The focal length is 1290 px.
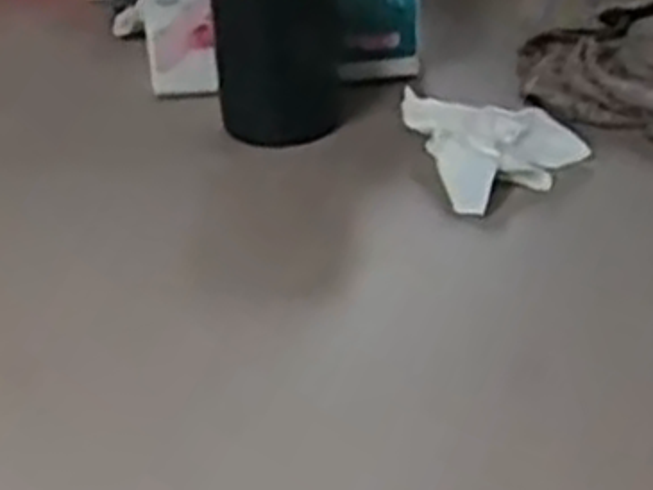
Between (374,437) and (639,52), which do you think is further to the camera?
(374,437)

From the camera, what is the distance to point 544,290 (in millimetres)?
715

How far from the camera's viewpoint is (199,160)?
75.3cm

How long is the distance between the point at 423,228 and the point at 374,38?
136 millimetres

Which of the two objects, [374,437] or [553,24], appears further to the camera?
[374,437]

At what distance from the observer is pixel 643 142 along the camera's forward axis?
683 millimetres

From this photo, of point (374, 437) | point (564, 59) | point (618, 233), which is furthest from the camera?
point (374, 437)

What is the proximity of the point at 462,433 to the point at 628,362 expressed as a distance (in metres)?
0.12

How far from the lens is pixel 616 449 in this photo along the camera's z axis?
2.633 feet

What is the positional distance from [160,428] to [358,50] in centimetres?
32.5

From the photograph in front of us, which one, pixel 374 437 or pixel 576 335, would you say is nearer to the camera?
pixel 576 335

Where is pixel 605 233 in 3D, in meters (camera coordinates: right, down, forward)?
(0.141, -0.006, 0.671)

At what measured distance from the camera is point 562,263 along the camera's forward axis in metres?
0.69

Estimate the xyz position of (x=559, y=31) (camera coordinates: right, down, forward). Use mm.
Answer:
(134, -124, 761)

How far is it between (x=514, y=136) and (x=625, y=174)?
2.34 inches

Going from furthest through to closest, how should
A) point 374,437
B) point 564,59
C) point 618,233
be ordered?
point 374,437
point 564,59
point 618,233

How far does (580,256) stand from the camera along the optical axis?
0.69m

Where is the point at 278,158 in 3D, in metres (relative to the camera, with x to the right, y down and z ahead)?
(-0.027, -0.049, 0.723)

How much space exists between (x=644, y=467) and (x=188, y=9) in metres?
0.39

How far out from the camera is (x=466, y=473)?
33.21 inches

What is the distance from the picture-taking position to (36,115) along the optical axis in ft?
2.62

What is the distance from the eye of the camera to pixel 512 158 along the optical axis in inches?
26.34

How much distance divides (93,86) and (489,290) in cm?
26.6
